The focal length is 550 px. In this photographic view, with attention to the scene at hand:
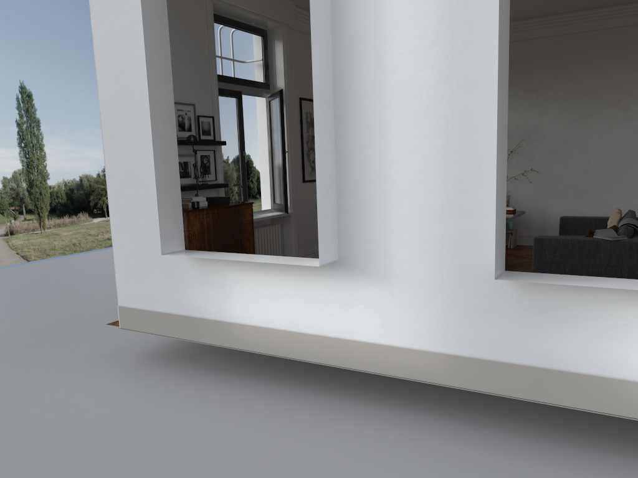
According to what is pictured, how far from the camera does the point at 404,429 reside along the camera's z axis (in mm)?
4244

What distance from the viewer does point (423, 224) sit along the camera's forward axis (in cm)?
397

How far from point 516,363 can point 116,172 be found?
4.08m

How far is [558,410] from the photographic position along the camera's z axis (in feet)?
14.6

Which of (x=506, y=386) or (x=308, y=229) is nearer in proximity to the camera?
(x=506, y=386)

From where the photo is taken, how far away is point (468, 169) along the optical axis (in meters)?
3.75

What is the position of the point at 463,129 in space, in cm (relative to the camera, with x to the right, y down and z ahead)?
(98, -82, 372)

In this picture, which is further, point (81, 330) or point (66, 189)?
point (66, 189)

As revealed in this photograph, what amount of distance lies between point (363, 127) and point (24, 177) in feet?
20.9

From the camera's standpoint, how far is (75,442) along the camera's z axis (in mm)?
4214

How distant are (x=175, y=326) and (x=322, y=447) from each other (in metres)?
2.12

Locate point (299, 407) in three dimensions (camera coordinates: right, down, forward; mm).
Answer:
(-161, 1328, 4688)

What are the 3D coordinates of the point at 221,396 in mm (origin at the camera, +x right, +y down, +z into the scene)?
(-878, 1308, 4975)

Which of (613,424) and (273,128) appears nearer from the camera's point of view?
(613,424)

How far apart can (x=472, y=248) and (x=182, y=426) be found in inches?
104

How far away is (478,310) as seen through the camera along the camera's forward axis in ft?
12.7

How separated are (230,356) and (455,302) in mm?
2932

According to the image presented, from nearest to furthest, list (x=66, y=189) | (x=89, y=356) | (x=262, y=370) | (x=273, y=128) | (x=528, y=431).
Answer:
1. (x=528, y=431)
2. (x=262, y=370)
3. (x=89, y=356)
4. (x=273, y=128)
5. (x=66, y=189)

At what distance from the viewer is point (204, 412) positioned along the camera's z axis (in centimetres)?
465

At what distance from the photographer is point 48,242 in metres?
8.70

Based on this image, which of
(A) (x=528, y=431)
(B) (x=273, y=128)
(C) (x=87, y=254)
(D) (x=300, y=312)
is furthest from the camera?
(C) (x=87, y=254)

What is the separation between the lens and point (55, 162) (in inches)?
344

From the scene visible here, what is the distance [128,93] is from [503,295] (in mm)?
3854
